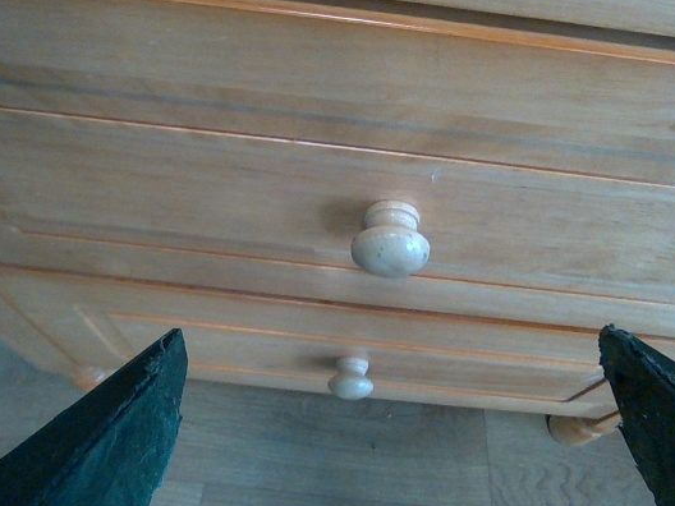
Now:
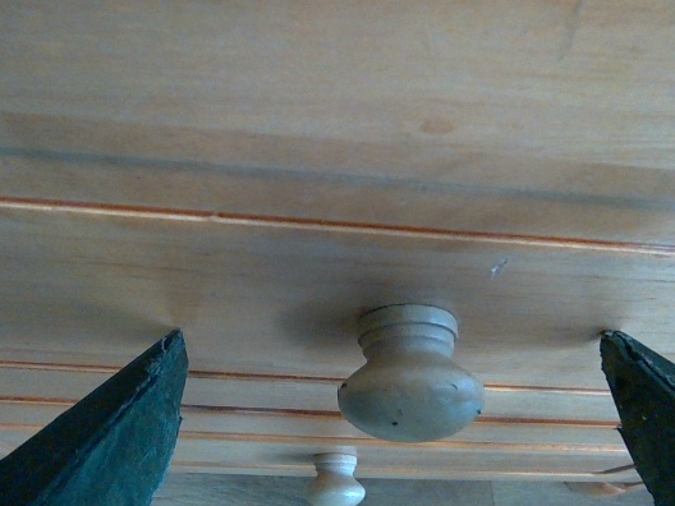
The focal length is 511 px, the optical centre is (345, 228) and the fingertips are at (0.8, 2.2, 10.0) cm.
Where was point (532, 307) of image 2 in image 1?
[458, 204]
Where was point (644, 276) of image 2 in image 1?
[513, 183]
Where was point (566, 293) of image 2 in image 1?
[475, 194]
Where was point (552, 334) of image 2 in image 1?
[475, 227]
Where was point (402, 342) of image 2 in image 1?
[386, 217]
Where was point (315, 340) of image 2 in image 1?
[340, 228]
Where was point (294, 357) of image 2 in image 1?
[327, 243]
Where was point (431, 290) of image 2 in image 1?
[402, 190]
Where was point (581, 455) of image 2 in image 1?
[537, 369]
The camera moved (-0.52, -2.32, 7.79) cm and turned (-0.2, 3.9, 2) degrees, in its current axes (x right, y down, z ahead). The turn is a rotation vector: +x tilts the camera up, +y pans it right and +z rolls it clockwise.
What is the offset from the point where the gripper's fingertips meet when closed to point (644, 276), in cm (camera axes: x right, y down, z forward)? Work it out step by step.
In image 1: (513, 183)
Lens distortion: small
Without the rotation = (513, 183) rotated by (0.2, -3.9, -2) degrees = (474, 177)
Parallax in x = 474 - 644 = -170 px
Pixels from centre = 474 - 345 = 129 px
Depth = (focal length * move right - pixels from centre * move ahead) / parallax = (511 * (-0.52) - 129 * 7.79) / (-170) = (-265.72 - 1004.91) / (-170) = -1270.63 / (-170) = 7.5 cm
Right of the camera = (x - centre x) * depth / focal length = (644 - 345) * 7.5 / 511 = 4.4 cm
Down from the camera = (y - centre y) * depth / focal length = (276 - 228) * 7.5 / 511 = 0.7 cm
Offset = (right, down, depth) - fingertips = (4.4, 0.7, 7.5) - (0.8, 2.2, 10.0) = (3.6, -1.5, -2.5) cm
Would closing now pinch that exact spot? no
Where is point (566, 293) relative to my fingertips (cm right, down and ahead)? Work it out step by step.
In image 1: (475, 194)
Lens distortion: small
Without the rotation = (475, 194) rotated by (0.2, -3.9, -2) degrees = (437, 189)
Parallax in x = 437 - 566 = -129 px
Pixels from centre = 437 - 345 = 92 px
Depth = (focal length * move right - pixels from centre * move ahead) / parallax = (511 * (-0.52) - 92 * 7.79) / (-129) = (-265.72 - 716.68) / (-129) = -982.4 / (-129) = 7.6 cm
Right of the camera = (x - centre x) * depth / focal length = (566 - 345) * 7.6 / 511 = 3.3 cm
Down from the camera = (y - centre y) * depth / focal length = (293 - 228) * 7.6 / 511 = 1.0 cm
Offset = (right, down, depth) - fingertips = (3.3, 1.0, 7.6) - (0.8, 2.2, 10.0) = (2.5, -1.2, -2.4) cm
Would closing now pinch that exact spot? no
